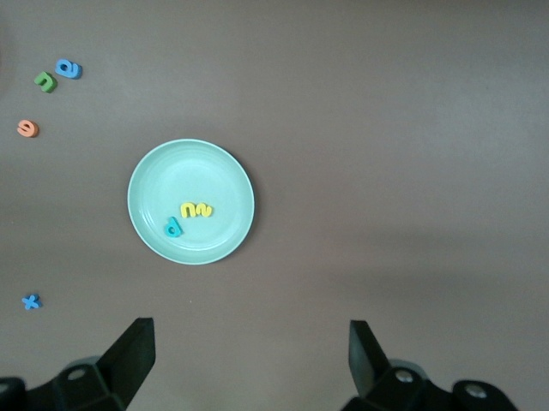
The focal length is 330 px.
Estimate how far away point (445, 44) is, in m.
0.489
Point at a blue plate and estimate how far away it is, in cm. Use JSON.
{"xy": [187, 170], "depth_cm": 52.6}
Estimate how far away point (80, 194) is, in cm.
54.3
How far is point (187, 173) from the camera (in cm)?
52.7
